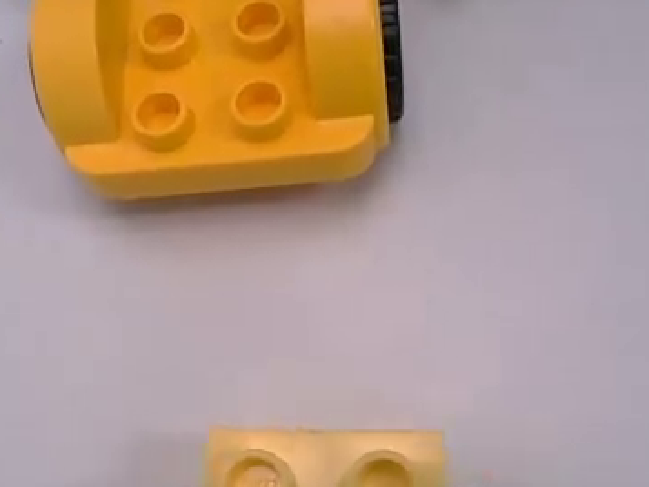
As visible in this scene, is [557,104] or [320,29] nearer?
[320,29]

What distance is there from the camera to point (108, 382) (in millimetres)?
121

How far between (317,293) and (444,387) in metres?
0.027

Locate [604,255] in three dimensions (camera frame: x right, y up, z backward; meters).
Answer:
(0.048, -0.002, -0.121)

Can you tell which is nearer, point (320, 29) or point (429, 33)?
point (320, 29)

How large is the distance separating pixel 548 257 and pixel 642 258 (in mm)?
16

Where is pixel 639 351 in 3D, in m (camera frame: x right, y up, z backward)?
(0.051, -0.018, -0.114)

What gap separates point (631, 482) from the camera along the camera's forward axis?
0.107 m

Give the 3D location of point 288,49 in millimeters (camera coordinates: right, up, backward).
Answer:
(-6, 32, -120)

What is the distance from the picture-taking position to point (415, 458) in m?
0.093

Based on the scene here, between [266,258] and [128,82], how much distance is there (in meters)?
0.038

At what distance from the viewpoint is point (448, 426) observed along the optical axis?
11.3 centimetres

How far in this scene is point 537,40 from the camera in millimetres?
140

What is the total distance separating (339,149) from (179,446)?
0.055 m

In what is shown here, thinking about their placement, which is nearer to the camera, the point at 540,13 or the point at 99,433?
the point at 99,433

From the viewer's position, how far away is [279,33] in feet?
0.385

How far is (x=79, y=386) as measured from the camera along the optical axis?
0.399 ft

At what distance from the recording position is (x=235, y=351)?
0.121m

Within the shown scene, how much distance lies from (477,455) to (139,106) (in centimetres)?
7.7

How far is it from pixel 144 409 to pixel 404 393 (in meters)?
0.044

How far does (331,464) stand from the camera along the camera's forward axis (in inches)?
3.70
